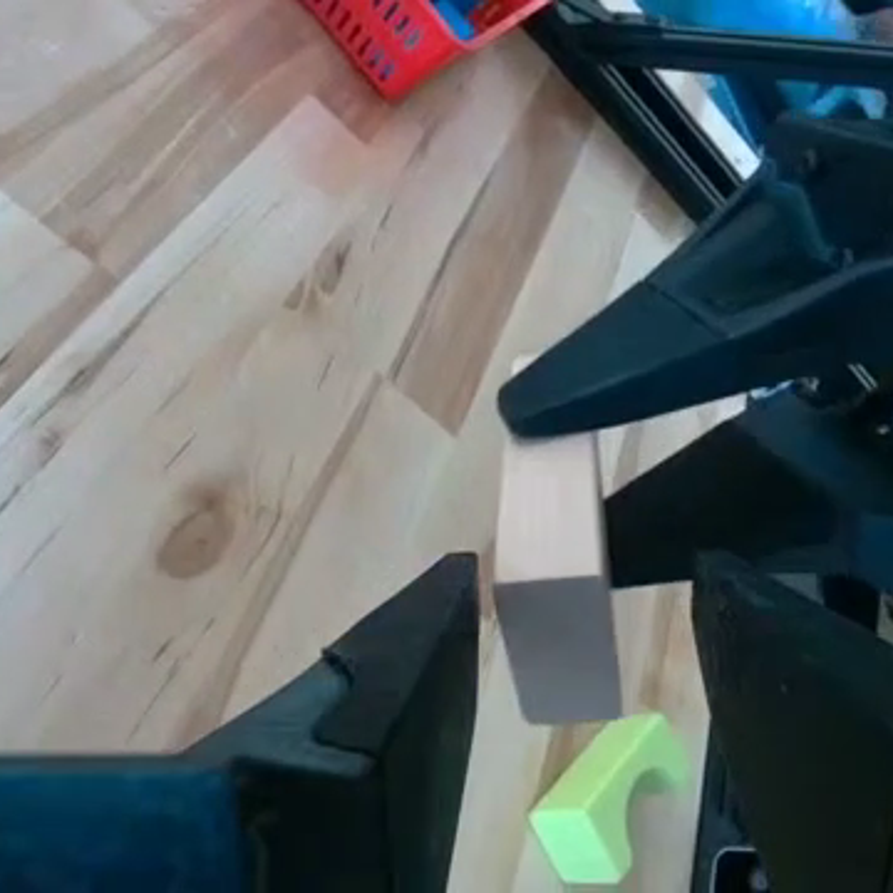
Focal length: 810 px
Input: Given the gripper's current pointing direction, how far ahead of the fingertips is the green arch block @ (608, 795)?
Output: about 13 cm
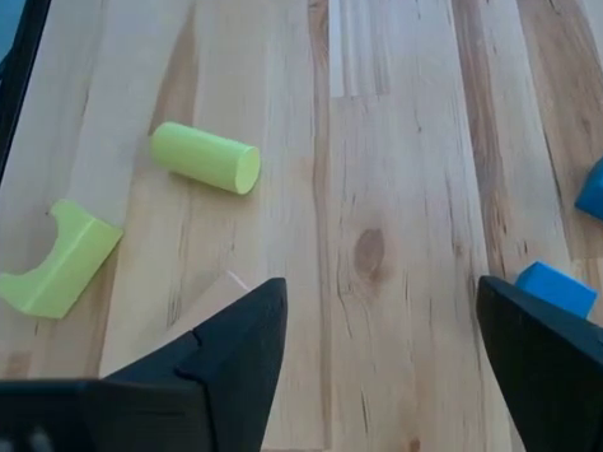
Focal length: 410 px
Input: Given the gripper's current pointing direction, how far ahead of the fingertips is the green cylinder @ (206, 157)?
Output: about 14 cm
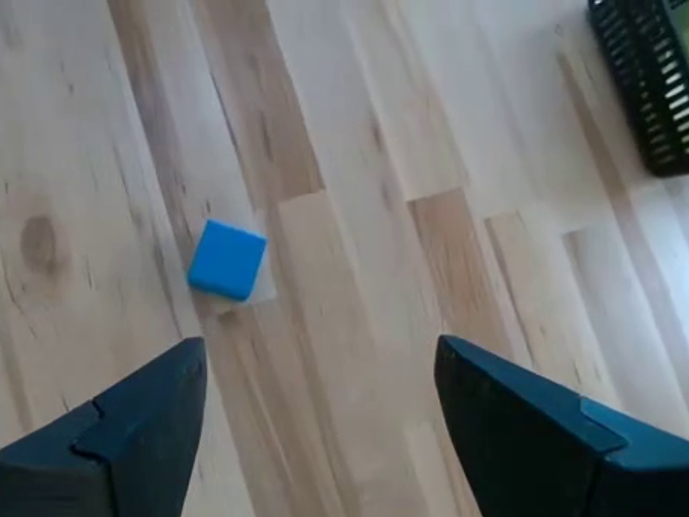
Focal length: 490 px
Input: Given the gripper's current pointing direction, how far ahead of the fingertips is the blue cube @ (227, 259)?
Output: about 12 cm
